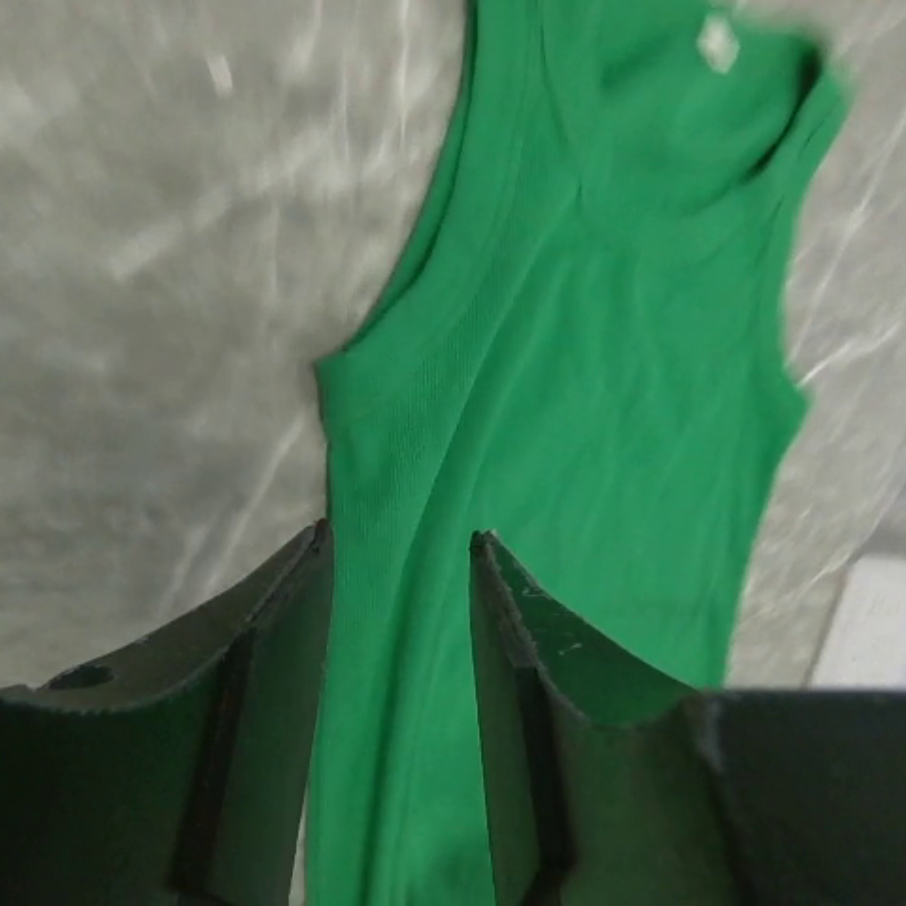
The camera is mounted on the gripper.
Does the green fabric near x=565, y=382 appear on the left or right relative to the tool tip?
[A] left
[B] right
B

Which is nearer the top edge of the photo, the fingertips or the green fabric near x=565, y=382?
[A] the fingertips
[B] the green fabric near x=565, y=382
B

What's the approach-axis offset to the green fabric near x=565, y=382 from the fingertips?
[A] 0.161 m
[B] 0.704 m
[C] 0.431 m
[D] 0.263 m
A

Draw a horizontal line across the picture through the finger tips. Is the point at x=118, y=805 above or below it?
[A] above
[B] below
B

